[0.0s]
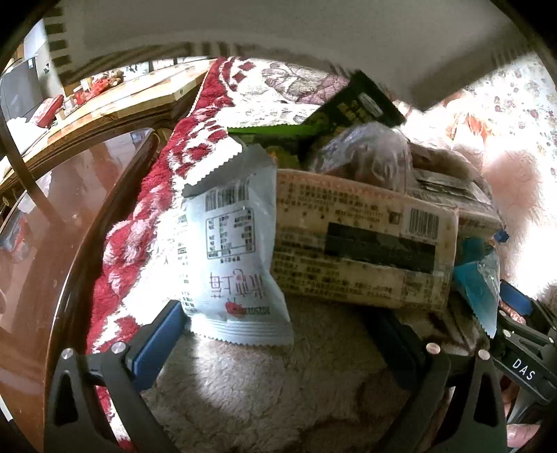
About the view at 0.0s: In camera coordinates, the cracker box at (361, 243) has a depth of 9.1 cm.
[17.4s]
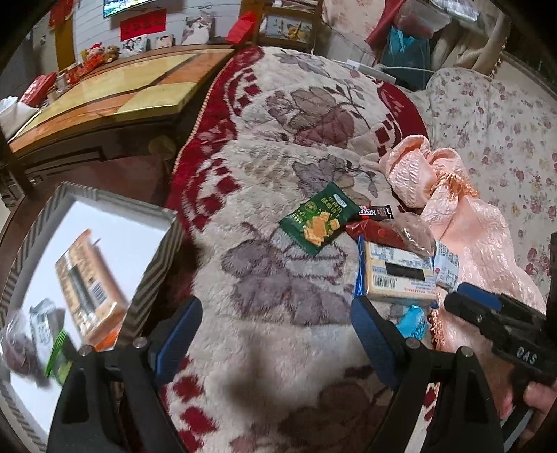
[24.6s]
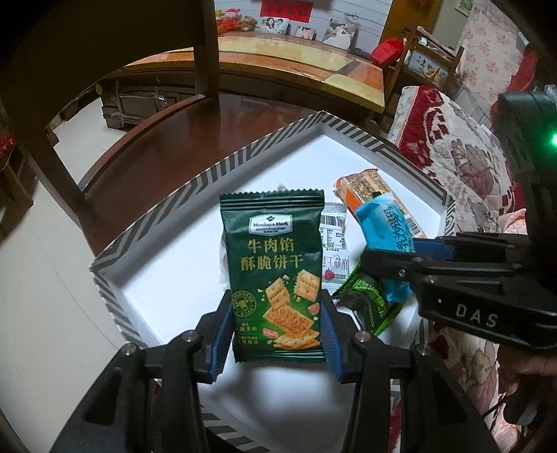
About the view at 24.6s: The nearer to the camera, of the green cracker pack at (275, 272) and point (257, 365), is the green cracker pack at (275, 272).
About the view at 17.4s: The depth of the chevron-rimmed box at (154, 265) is 15.1 cm.
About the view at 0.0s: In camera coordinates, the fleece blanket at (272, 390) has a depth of 8.0 cm.
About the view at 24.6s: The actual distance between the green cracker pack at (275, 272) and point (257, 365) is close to 8.0 cm.
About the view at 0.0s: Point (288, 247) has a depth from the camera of 9.4 cm.
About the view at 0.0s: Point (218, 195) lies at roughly 8.5 cm from the camera.
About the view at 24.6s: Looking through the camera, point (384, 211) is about 13.4 cm away.
